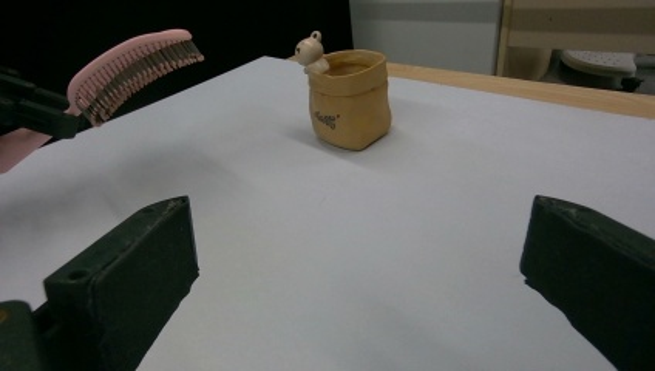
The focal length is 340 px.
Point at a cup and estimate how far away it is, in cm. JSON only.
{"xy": [349, 99], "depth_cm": 29.9}
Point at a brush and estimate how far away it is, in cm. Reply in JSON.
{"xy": [132, 70], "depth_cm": 28.0}
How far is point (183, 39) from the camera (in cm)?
28.1
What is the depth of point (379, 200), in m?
0.269
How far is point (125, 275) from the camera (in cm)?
6.4
